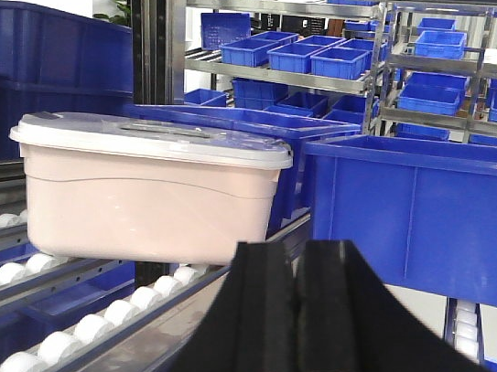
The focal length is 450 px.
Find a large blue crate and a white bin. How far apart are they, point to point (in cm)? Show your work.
Large blue crate: pixel (447, 217), depth: about 55.0 cm
White bin: pixel (148, 192), depth: about 51.9 cm
Offset in the image plane: about 35.3 cm
Depth offset = 55.0 - 51.9 = 3.1 cm
Total distance = sqrt(offset in the image plane^2 + depth offset^2) = sqrt(35.3^2 + 3.1^2) = 35.4 cm
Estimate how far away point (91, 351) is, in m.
0.390
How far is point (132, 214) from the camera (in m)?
0.523
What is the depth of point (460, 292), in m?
0.559
